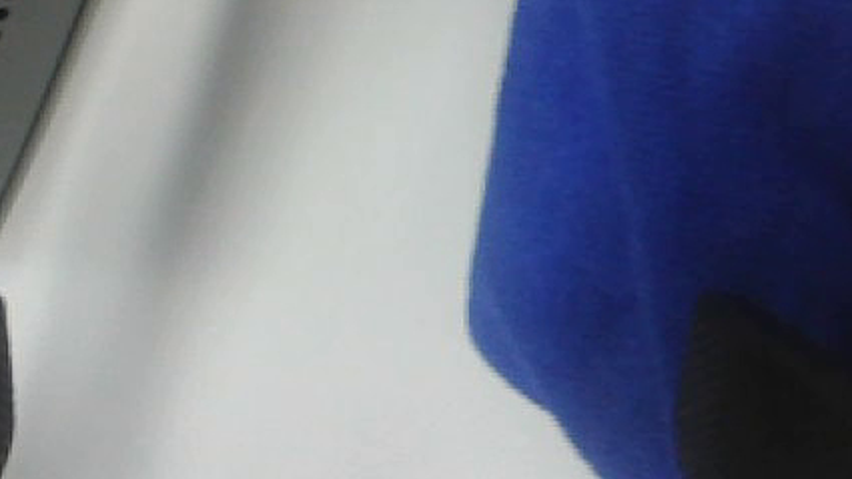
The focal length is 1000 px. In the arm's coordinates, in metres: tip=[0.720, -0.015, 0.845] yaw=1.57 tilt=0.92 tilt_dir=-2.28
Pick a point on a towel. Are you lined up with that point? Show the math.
Towel: at (746, 121)
Spot straight below the gripper: (539, 353)
Gap right in the picture ≈ 0.034 m
Gap up in the picture ≈ 0.031 m
Picture right, in the arm's axes = (cos(yaw), sin(yaw)) = (cos(1.57), sin(1.57)) = (0.001, 1.000)
Picture up, in the arm's axes = (-sin(yaw), cos(yaw)) = (-1.000, 0.001)
Move = gap right · picture right + gap up · picture up = 0.034 · (0.001, 1.000) + 0.031 · (-1.000, 0.001) = (-0.031, 0.034) m
New position = tip + move = (0.720, -0.015) + (-0.031, 0.034) = (0.689, 0.019) m
Distance to move = √((-0.031)² + 0.034²) = 0.046 m
Lined up (within 0.02 m)? 0.046 ≥ 0.02, so no
